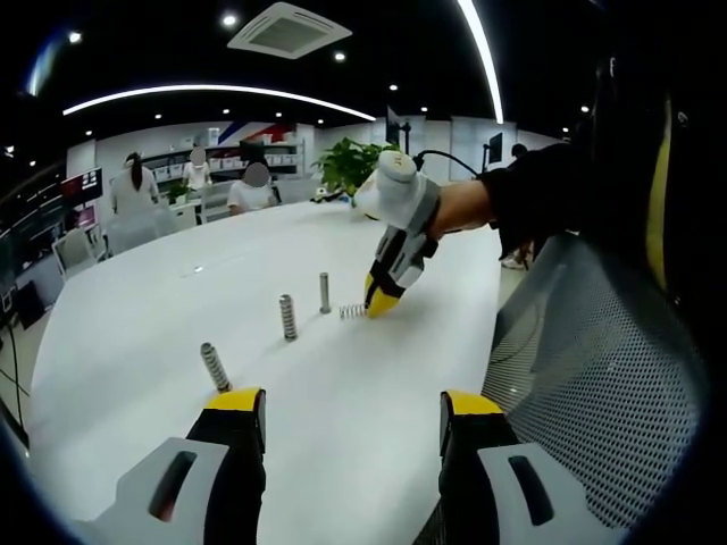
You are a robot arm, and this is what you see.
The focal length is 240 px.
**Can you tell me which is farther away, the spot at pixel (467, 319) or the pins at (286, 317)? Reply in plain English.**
Of the pair the spot at pixel (467, 319) and the pins at (286, 317), the one farther out is the spot at pixel (467, 319).

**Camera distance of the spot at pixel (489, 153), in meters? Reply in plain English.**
The camera is separated from the spot at pixel (489, 153) by 2.396 m.

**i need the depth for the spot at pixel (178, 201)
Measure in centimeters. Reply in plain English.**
The spot at pixel (178, 201) has a depth from the camera of 261.6 cm.

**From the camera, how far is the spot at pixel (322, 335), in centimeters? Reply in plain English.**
From the lens, the spot at pixel (322, 335) is about 29.1 cm away.

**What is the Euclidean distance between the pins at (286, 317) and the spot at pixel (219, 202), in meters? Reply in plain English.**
Straight-line distance, the pins at (286, 317) to the spot at pixel (219, 202): 3.109 m.

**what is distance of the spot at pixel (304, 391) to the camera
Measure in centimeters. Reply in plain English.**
The estimated depth of the spot at pixel (304, 391) from the camera is 21.1 cm.

